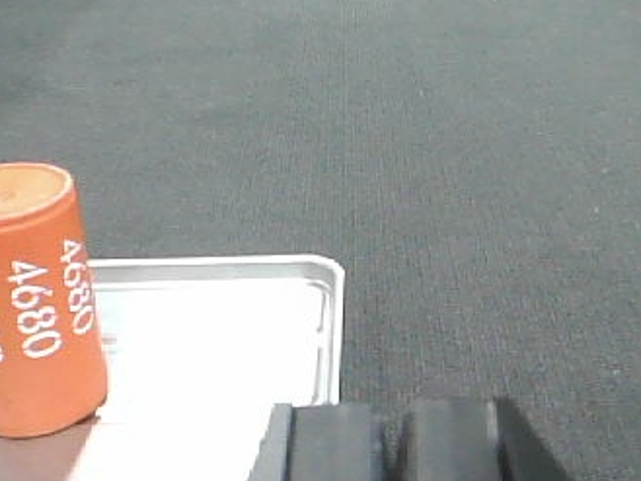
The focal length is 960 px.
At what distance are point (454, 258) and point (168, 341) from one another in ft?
0.434

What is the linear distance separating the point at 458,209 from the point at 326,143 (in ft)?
0.369

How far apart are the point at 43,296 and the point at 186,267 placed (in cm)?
11.0

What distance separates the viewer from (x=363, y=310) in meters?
0.394

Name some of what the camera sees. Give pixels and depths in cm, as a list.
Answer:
- capacitor (14, 300): 30.6 cm

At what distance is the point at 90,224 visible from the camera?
47.5 centimetres

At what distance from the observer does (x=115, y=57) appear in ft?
2.329

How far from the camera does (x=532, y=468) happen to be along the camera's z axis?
9.7cm

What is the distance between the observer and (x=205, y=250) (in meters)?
0.448

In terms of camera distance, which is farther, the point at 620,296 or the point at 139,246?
the point at 139,246

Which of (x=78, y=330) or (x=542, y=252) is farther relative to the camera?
(x=542, y=252)

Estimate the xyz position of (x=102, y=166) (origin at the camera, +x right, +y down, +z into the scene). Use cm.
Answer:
(-11.9, -4.1, 53.8)

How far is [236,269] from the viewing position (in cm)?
41.6

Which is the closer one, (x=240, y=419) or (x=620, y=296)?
(x=240, y=419)

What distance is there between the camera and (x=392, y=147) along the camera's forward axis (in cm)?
54.5

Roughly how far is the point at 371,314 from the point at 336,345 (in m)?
0.035

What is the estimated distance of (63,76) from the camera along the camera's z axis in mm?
674

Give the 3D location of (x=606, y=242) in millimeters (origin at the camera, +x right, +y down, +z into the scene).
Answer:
(131, 1, 434)
